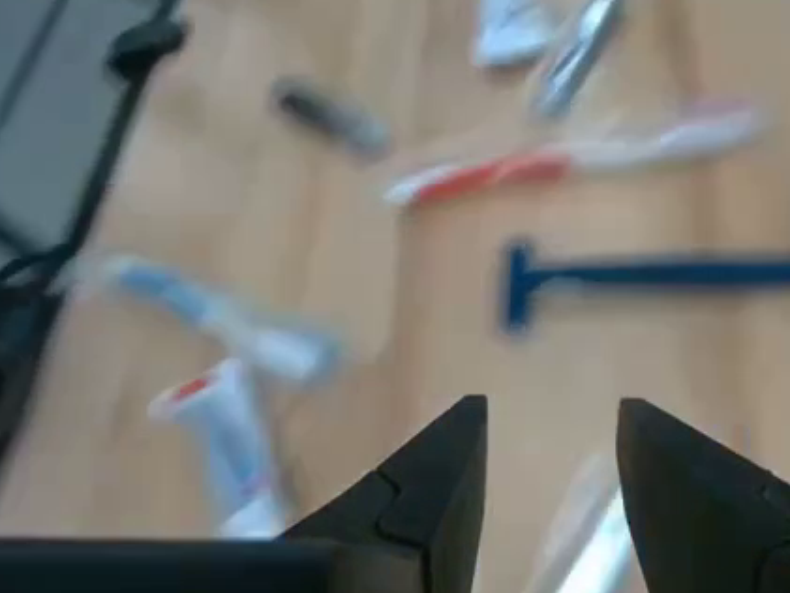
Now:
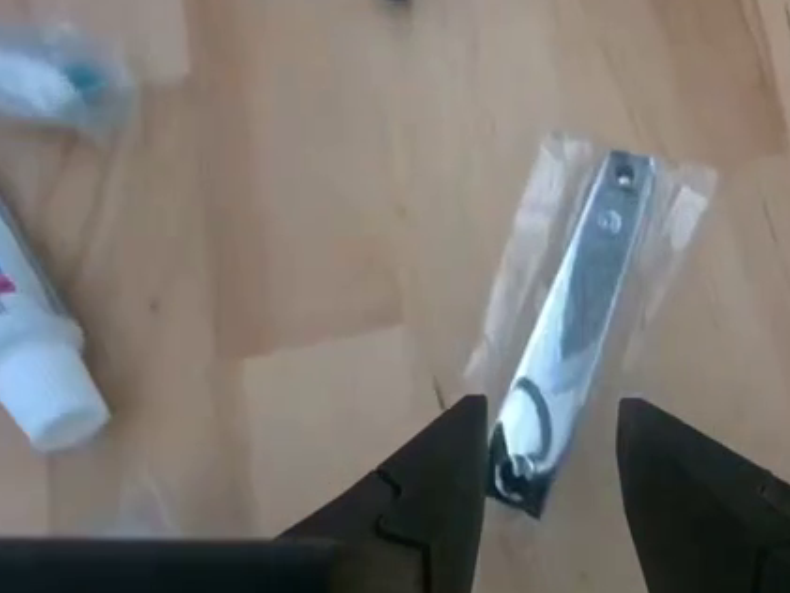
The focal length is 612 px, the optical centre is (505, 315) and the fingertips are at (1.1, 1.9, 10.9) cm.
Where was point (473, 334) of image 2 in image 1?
[535, 552]
